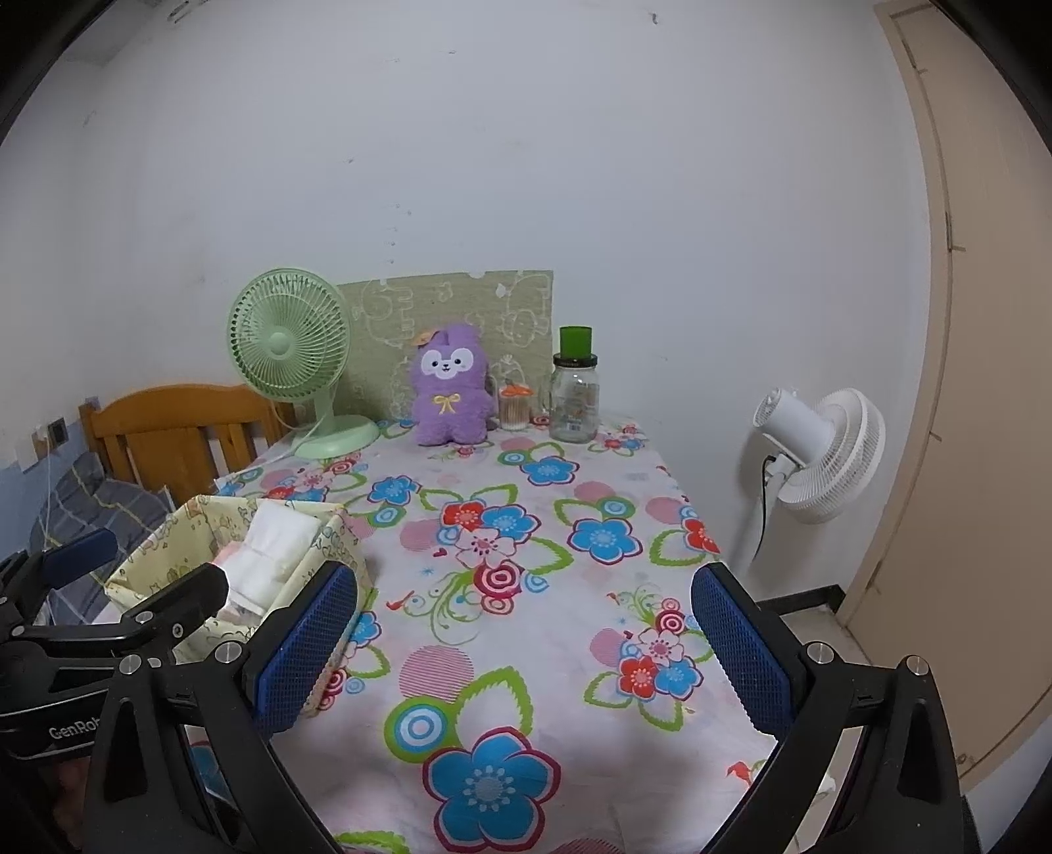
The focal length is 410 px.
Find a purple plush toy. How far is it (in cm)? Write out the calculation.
Pixel: (454, 404)
Edges: (413, 387), (484, 382)
Span in the image = √((484 − 413)² + (387 − 382)²) = 71 px
True span ≈ 12.6 cm
Depth = focal length × true span ÷ span in the image = 410 × 12.6 ÷ 71 = 72.8 cm
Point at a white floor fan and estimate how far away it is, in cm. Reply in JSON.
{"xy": [830, 446], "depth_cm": 61.3}
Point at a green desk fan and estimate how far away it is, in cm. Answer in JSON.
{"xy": [290, 324], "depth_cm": 51.9}
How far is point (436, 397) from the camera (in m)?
0.67
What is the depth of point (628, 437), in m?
0.70
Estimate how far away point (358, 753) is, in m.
0.20
